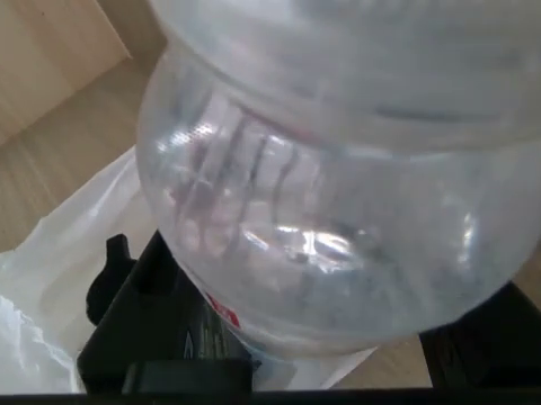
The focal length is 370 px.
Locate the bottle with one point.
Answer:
[356,191]

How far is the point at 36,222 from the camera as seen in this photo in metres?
0.39

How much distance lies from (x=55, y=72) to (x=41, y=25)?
0.06 metres

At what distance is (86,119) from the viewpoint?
1.605ft

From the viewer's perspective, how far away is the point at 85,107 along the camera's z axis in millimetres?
509

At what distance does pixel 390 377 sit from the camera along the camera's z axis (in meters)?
0.23

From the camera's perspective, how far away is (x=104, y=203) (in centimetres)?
26.9

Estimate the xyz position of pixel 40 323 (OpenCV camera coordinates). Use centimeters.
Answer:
(-13.5, 7.1, 21.2)

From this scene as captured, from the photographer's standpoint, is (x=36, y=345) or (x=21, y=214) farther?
(x=21, y=214)

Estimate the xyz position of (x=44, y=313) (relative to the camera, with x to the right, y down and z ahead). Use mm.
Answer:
(-140, 69, 224)

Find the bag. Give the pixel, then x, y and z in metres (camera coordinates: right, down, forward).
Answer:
(29, 326), at (-0.137, 0.071, 0.205)

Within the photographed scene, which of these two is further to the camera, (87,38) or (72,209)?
(87,38)

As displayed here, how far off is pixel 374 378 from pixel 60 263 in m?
0.23

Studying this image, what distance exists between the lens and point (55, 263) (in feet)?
0.83

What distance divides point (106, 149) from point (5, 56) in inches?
7.13

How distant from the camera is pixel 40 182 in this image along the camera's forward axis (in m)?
0.43

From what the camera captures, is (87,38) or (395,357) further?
(87,38)

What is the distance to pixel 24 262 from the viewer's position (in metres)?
0.24

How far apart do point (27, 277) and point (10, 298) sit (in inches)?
1.04
